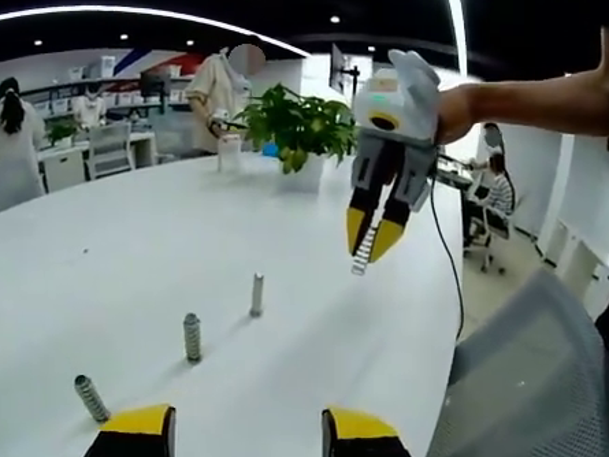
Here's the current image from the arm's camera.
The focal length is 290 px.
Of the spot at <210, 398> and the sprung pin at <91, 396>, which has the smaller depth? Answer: the sprung pin at <91, 396>
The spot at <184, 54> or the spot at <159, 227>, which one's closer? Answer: the spot at <159, 227>
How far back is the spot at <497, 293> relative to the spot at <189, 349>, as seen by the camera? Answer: 79.6 inches
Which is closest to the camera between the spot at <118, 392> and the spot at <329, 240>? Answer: the spot at <118, 392>
